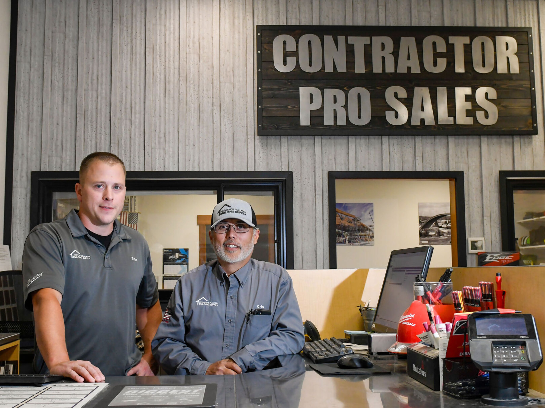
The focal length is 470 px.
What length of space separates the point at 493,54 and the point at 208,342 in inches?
139

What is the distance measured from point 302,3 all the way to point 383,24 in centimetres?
71

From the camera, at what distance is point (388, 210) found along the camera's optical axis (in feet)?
21.9

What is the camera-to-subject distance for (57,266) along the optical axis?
167 cm

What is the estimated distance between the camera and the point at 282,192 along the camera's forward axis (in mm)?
3838

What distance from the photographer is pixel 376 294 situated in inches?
97.7

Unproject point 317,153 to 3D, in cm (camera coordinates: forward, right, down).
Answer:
(387, 38, -42)

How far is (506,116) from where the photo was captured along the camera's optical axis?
3.93 metres

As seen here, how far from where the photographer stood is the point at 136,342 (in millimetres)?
2395

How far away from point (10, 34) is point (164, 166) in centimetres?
163

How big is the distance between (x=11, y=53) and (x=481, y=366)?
4040 millimetres

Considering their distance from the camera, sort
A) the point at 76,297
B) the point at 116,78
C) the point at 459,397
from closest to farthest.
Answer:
the point at 459,397
the point at 76,297
the point at 116,78

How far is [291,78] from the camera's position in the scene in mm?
3867

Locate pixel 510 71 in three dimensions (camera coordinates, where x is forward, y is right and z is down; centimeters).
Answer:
(399, 202, -113)

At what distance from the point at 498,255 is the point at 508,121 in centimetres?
141

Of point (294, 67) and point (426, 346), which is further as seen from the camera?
point (294, 67)

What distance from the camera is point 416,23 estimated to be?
4.00m

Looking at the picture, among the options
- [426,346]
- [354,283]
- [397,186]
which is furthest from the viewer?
[397,186]

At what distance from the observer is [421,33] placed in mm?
3956

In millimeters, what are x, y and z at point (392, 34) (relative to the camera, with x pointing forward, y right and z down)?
(3940, 1012, -1427)

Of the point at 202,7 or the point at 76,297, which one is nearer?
the point at 76,297

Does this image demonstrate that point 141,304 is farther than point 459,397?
Yes

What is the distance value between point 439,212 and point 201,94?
4.21 meters
